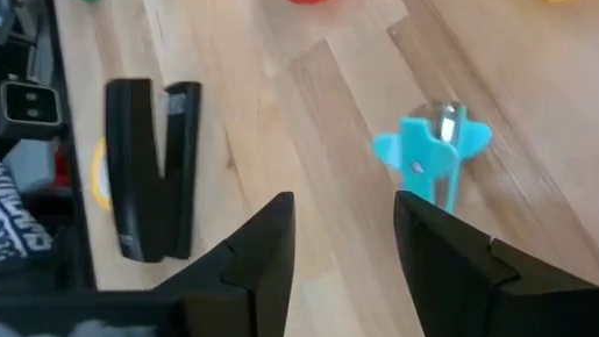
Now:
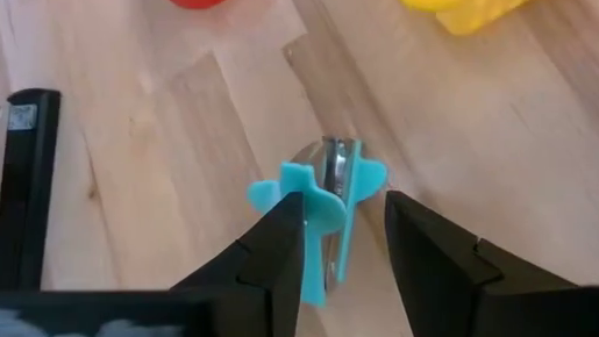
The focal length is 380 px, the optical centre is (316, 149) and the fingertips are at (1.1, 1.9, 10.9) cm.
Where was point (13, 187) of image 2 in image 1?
[172, 160]
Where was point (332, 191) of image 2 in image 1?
[444, 142]
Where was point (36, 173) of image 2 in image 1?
[187, 149]
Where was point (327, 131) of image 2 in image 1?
[430, 98]
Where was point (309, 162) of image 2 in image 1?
[424, 116]
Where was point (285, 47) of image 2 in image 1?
[389, 28]
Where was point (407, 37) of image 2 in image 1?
[503, 6]
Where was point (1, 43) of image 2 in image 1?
[154, 46]
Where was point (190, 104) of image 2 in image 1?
[307, 83]
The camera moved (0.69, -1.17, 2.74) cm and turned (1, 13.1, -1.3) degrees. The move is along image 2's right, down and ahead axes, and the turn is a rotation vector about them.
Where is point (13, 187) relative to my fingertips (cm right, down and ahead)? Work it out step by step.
Match in image 1: (172, 160)
Lens distortion: small
Corrected for the turn = (172, 160) rotated by (-1, -13.1, 1.3) degrees = (61, 164)
Shift in x = 61 - 13 = 48 px
Pixels from centre = 61 - 316 = -255 px
Depth = (focal length × move right - pixels from centre × move ahead) / shift = (380 × 0.69 - (-255) × 2.74) / 48 = (262.2 - (-698.7)) / 48 = 960.9 / 48 = 20.0 cm
Right of the camera ≈ -16.2 cm
Down from the camera ≈ 2.0 cm
From the fingertips = (right, down, depth) - fingertips = (-16.2, 2.0, 20.0) - (1.1, 1.9, 10.9) = (-17.3, 0.1, 9.1) cm
Between the fingers? no
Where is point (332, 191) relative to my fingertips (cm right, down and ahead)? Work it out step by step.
Match in image 1: (444, 142)
Lens distortion: small
Corrected for the turn = (444, 142) rotated by (-1, -13.1, 1.3) degrees = (353, 151)
Shift in y = 151 - 191 = -40 px
Pixels from centre = 151 - 149 = 2 px
Depth = (focal length × move down - pixels from centre × move ahead) / shift = (380 × (-1.17) - 2 × 2.74) / (-40) = (-444.6 - 5.48) / (-40) = -450.08 / (-40) = 11.3 cm
Right of the camera = (x - centre x) × depth / focal length = (332 - 316) × 11.3 / 380 = 0.5 cm
Down from the camera = (y - centre y) × depth / focal length = (191 - 149) × 11.3 / 380 = 1.2 cm
From the fingertips = (right, down, depth) - fingertips = (0.5, 1.2, 11.3) - (1.1, 1.9, 10.9) = (-0.6, -0.7, 0.4) cm
Between the fingers? yes
